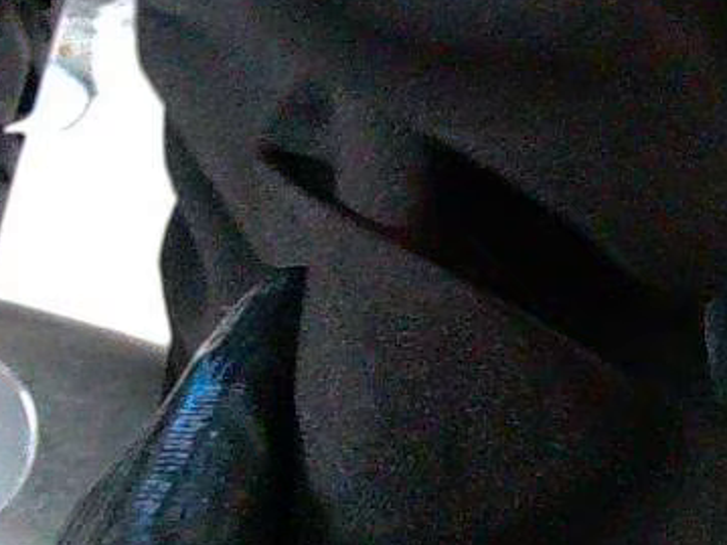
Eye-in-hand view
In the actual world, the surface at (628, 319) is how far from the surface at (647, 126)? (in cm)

2.2 centimeters

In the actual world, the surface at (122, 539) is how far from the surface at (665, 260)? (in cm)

5.9 centimeters

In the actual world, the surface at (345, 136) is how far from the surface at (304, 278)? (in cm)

1.5 centimeters

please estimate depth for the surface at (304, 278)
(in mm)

86 millimeters

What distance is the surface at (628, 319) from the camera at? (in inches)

3.5 inches

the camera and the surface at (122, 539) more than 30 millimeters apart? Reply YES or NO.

YES

